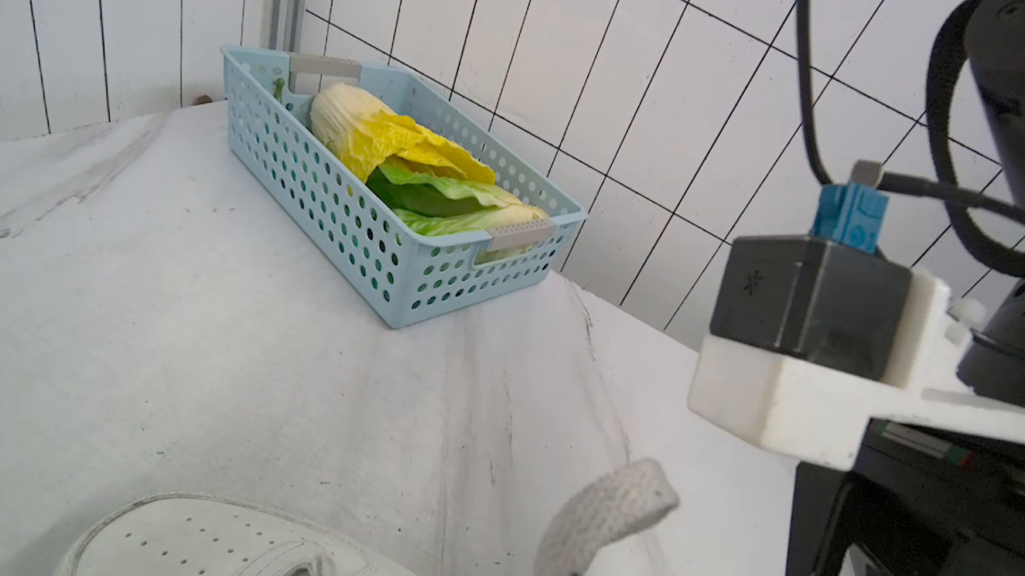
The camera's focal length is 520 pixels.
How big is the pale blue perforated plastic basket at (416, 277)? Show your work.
Real span ~ 30.2 cm
Opposite edges: (222, 54), (515, 289)
Span in pixels = sqrt((515 - 222)**2 + (289 - 54)**2) = 376 px
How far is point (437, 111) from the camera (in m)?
0.554
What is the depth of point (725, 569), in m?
0.337
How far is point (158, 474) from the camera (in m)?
0.245
